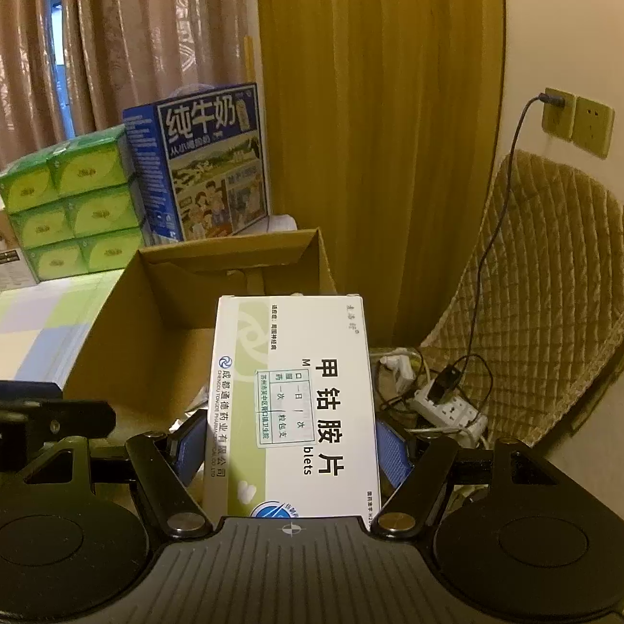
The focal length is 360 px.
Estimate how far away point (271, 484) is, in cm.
11.2
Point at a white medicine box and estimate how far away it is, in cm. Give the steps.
Position in the image: (292, 384)
Opposite edges: (209, 407), (373, 411)
Apparent span = √((373 − 209)² + (411 − 407)²) = 164 px
Actual span ≈ 5.9 cm
Distance from the camera = focal length × actual span / apparent span = 360 × 5.9 / 164 = 13.0 cm
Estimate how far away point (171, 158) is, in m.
0.48
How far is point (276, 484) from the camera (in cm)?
11.2
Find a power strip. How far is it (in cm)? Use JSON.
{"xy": [446, 408], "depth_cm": 63.7}
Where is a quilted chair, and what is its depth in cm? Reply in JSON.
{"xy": [556, 312], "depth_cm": 47.1}
